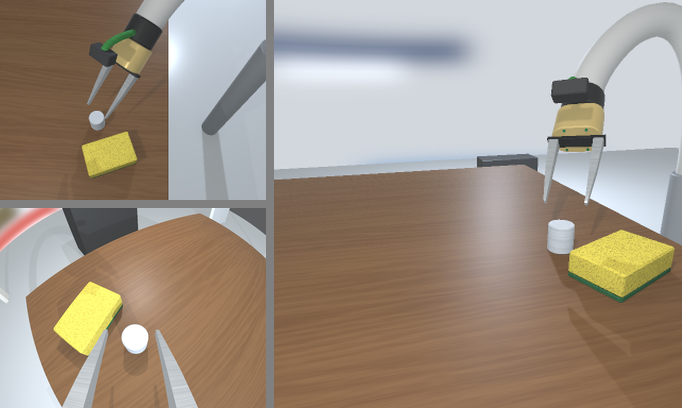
the spot at pixel (251, 292) range from camera	24.1 centimetres.
the cylinder at (135, 338) range from camera	17.2 centimetres.
the spot at pixel (186, 361) range from camera	18.8 centimetres.
the sponge at (88, 317) range from camera	19.8 centimetres.
the spot at pixel (94, 234) range from camera	99.9 centimetres.
the spot at pixel (42, 303) range from camera	26.1 centimetres.
